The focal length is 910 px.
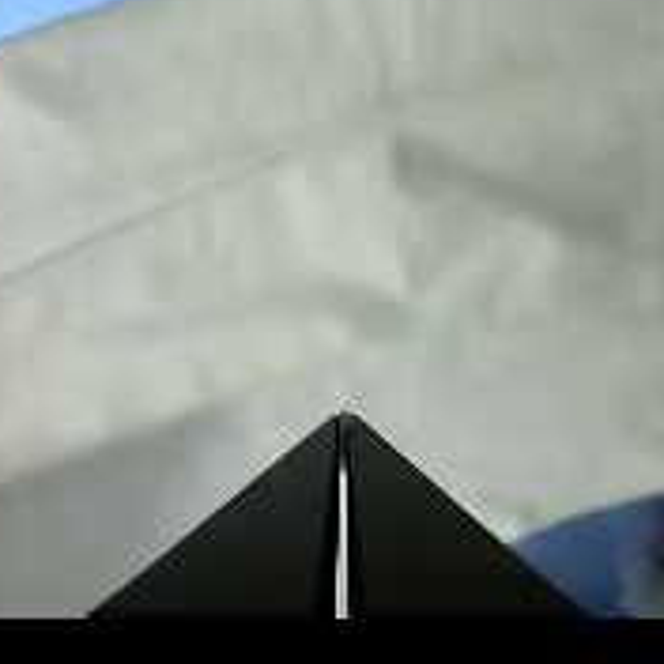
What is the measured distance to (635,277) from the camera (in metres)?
0.315

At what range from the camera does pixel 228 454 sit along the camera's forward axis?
0.263 m

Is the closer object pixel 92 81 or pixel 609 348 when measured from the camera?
pixel 92 81

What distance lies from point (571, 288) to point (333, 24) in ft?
0.397

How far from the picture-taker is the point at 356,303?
0.882 feet

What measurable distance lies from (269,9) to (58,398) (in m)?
0.115

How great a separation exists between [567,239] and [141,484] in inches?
6.15

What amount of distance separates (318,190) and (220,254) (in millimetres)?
33

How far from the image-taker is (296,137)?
248mm

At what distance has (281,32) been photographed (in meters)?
0.239

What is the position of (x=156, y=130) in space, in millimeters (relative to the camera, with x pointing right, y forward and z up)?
(-45, 231, 52)

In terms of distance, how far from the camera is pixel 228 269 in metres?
0.249

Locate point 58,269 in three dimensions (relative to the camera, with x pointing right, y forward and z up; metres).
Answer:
(-0.069, 0.228, 0.016)

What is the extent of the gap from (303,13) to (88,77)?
6.0 centimetres

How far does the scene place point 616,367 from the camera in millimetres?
324

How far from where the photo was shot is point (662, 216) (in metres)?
0.314

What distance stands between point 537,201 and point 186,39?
12.3cm

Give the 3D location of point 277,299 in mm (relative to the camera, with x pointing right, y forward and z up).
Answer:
(-16, 258, 9)

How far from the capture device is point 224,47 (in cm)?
23.3
